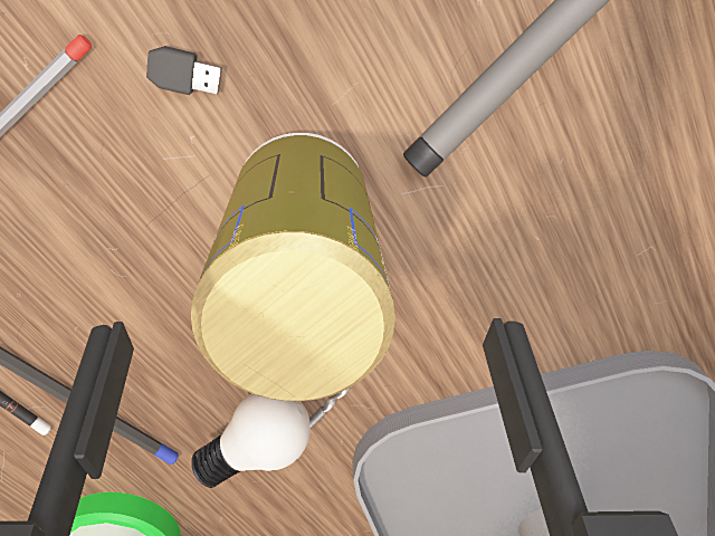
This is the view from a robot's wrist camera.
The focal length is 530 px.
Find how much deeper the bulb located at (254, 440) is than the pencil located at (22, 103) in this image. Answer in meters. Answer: 0.061
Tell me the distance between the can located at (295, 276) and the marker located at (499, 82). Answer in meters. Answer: 0.142
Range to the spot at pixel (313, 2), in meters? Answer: 0.234
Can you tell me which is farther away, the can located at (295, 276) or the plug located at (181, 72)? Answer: plug
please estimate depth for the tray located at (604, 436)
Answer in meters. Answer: 0.371
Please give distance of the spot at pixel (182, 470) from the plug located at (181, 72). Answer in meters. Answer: 0.270
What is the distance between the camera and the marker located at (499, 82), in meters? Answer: 0.241
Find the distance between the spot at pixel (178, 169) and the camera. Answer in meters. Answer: 0.264
